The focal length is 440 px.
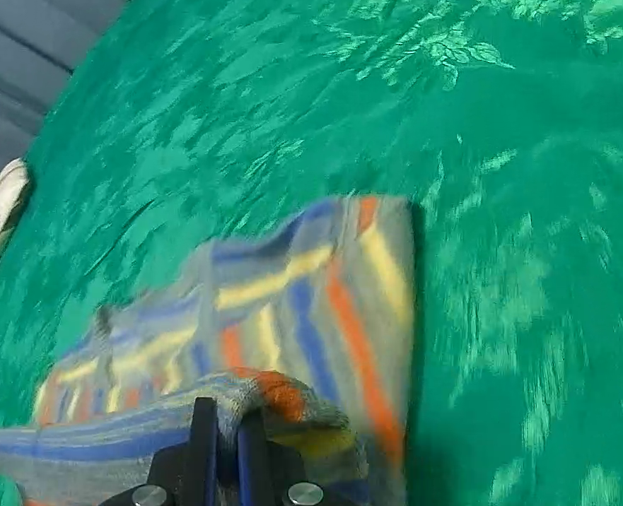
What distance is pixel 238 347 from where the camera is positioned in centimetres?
23.5

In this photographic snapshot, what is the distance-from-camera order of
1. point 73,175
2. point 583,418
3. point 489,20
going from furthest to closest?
point 73,175 > point 489,20 > point 583,418

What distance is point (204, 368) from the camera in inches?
9.65

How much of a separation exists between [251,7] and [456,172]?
1.406ft

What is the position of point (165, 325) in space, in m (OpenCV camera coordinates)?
(-0.101, 0.051, 0.289)

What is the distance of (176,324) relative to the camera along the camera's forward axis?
28.1 centimetres

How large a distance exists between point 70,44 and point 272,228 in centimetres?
212.8

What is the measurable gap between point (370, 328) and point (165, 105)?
44.0 centimetres

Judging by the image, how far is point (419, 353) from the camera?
178mm

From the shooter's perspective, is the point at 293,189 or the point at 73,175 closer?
the point at 293,189

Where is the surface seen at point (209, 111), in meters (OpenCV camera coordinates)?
(-0.098, -0.146, 0.418)

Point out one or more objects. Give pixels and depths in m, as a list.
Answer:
- folded sleeves [288, 293]: 0.229 m

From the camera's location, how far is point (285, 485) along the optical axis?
83 millimetres

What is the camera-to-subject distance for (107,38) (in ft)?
3.945

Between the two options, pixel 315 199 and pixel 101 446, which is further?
pixel 315 199

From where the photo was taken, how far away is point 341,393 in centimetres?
18.1

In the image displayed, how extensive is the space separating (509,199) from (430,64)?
0.120m

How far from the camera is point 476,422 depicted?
0.148 meters
